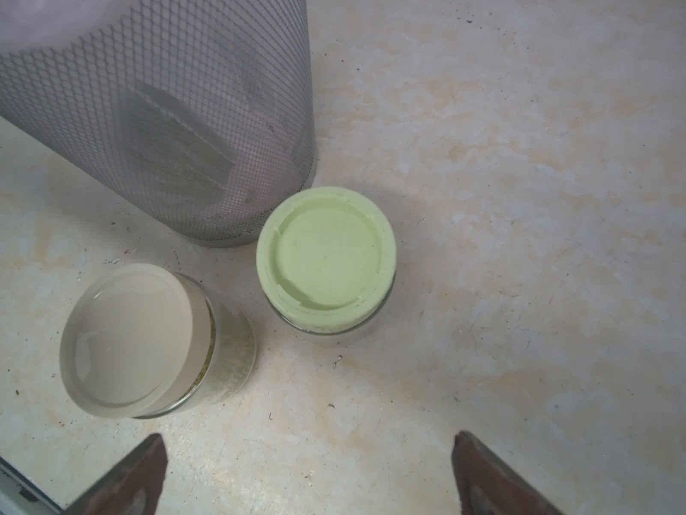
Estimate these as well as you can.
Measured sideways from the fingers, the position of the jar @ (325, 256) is 0.7 cm to the right.
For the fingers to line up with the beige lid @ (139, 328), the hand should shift 9.3 cm to the left.
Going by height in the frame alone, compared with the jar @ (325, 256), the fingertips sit lower.
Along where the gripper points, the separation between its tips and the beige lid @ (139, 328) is 6.3 cm.
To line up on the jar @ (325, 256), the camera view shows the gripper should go up.
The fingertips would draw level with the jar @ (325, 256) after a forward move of 8.4 cm.
